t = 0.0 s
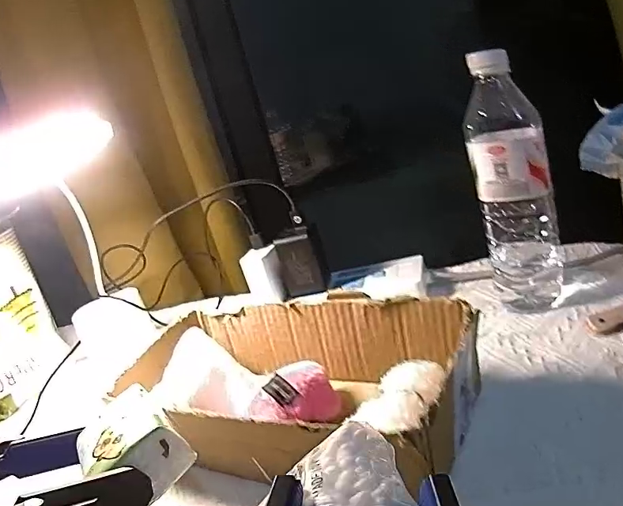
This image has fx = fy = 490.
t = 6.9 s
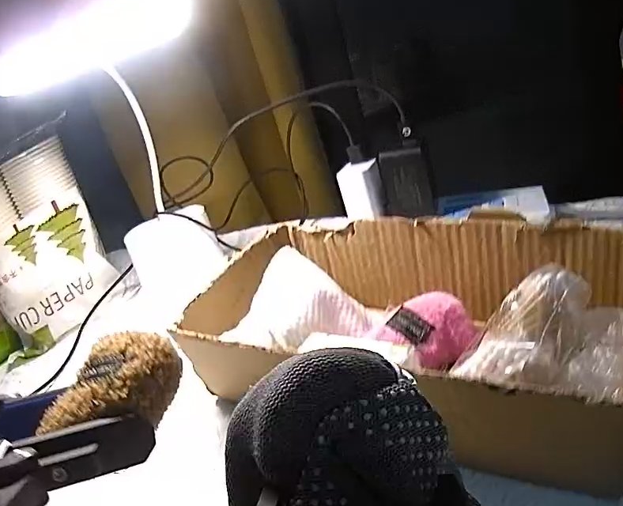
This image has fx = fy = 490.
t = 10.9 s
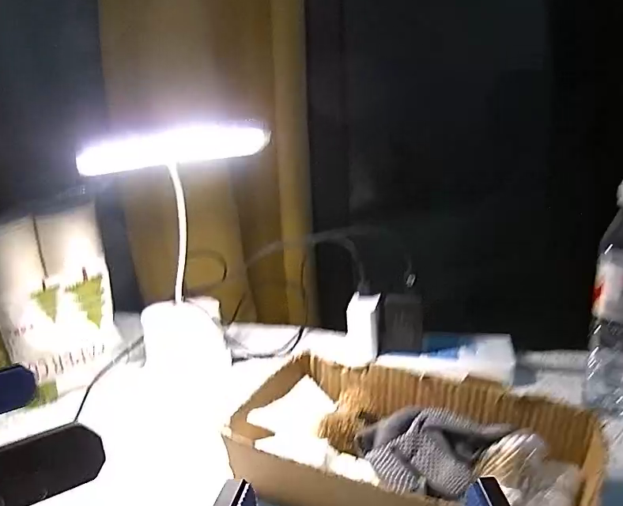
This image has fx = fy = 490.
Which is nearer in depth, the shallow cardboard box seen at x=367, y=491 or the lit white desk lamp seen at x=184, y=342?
The shallow cardboard box
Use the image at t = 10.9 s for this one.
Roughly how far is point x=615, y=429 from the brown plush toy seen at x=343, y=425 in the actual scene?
26.4 centimetres
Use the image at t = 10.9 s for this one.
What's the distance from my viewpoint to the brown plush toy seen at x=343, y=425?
33.6 centimetres
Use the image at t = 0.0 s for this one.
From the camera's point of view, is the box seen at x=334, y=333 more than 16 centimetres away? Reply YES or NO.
YES
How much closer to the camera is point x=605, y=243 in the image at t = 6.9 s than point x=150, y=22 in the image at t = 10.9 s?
35.0 centimetres
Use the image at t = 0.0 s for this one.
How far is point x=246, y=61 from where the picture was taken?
85.5 centimetres
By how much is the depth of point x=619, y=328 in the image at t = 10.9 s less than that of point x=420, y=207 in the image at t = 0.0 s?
57.1 centimetres
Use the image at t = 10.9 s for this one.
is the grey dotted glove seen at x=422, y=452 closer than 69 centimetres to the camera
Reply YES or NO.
YES
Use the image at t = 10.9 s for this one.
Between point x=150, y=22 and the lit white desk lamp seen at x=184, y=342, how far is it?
42.2 centimetres
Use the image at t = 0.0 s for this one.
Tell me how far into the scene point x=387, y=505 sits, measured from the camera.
10.8 centimetres
